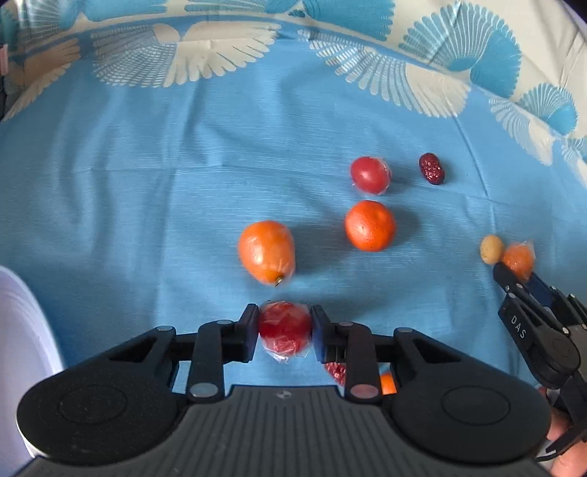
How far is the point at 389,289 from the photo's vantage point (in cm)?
18.9

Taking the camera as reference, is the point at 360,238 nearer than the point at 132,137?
Yes

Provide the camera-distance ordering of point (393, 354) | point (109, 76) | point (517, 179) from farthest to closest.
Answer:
point (517, 179), point (109, 76), point (393, 354)

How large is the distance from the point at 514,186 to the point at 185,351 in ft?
1.298

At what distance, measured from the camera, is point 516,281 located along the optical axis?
0.170 metres

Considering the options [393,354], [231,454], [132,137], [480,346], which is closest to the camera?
[231,454]

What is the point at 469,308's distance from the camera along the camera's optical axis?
19.3 cm

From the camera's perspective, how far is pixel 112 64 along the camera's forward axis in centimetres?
23.9

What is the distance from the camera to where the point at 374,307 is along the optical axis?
183 mm

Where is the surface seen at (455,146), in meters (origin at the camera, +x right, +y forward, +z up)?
(0.197, 0.259, 0.115)

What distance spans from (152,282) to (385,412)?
0.539ft

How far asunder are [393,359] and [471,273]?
0.174 metres

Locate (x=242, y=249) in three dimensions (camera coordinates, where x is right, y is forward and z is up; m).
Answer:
(-0.027, 0.168, -0.003)

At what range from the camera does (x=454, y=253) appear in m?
0.209

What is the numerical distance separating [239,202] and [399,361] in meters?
0.154

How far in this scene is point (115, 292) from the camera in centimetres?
16.3

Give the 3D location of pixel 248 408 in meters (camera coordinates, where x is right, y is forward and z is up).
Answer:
(-0.009, 0.054, -0.037)

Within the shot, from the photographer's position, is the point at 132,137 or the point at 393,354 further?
the point at 132,137

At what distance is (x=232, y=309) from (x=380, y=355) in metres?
0.106

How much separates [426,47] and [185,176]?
393mm

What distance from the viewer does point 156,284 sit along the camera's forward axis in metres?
0.169

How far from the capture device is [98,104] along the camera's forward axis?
0.704 feet
